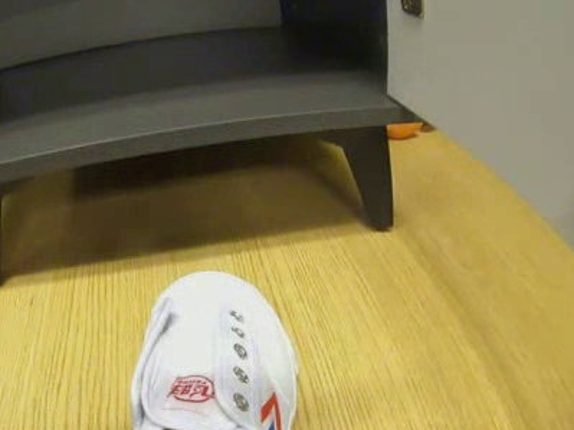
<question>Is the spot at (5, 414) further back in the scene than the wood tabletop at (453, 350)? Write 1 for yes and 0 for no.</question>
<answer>0</answer>
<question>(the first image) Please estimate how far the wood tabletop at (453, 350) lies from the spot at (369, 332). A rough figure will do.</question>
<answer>0.06 m</answer>
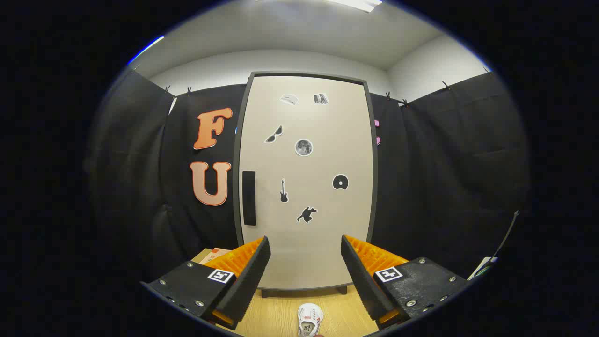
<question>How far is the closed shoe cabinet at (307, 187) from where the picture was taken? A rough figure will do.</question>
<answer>0.35 m</answer>
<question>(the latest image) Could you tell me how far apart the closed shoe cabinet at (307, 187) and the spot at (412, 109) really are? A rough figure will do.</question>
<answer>1.08 m</answer>
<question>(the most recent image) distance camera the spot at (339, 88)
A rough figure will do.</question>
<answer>0.36 m</answer>
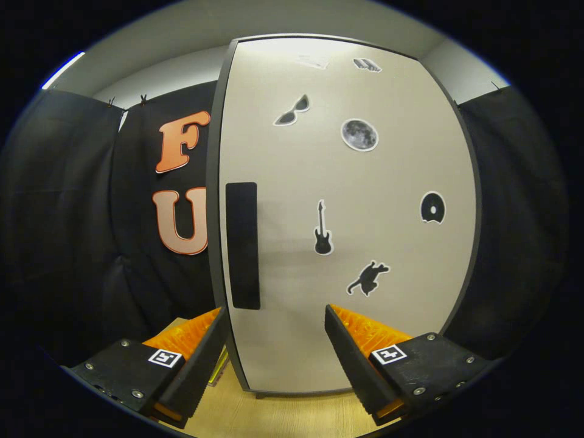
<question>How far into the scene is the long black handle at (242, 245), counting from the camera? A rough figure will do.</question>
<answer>0.17 m</answer>
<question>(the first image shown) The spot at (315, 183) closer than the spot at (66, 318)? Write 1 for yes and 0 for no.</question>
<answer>0</answer>
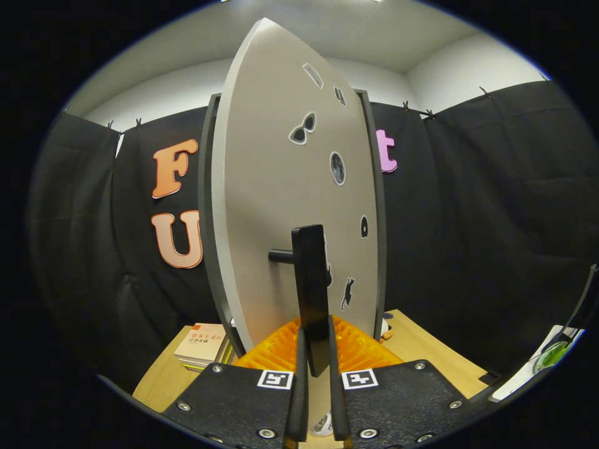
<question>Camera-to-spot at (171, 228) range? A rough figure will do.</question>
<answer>0.73 m</answer>
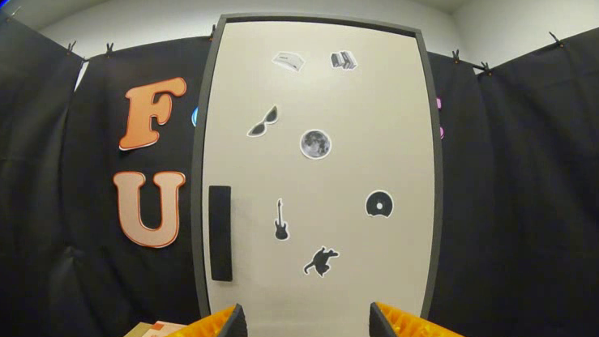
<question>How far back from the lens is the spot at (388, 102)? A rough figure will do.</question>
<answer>0.37 m</answer>
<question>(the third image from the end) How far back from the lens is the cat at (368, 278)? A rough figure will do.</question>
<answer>0.20 m</answer>
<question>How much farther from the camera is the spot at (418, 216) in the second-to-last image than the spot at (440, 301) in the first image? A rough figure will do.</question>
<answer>0.56 m</answer>
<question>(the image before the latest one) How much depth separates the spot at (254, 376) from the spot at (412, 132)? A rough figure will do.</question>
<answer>0.79 m</answer>
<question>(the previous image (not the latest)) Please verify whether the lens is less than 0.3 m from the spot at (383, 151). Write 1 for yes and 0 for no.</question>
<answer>0</answer>
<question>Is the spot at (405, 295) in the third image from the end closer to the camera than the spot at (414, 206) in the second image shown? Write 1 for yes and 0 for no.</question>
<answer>1</answer>
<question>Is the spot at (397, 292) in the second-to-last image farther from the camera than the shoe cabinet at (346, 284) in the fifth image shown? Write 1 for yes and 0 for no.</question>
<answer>1</answer>
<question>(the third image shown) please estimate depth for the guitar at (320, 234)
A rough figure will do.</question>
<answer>0.20 m</answer>
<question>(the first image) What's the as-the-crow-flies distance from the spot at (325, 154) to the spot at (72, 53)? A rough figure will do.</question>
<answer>0.29 m</answer>
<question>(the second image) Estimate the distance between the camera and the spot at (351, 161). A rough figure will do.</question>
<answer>0.36 m</answer>
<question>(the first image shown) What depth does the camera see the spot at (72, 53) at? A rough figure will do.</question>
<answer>0.45 m</answer>
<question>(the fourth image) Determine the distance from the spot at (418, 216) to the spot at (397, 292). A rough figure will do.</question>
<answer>0.44 m</answer>
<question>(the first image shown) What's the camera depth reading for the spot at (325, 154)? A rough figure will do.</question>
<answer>0.46 m</answer>
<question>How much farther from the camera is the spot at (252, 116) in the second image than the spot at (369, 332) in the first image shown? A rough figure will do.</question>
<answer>0.06 m</answer>
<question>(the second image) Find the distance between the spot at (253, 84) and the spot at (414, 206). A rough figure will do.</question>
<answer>1.14 m</answer>
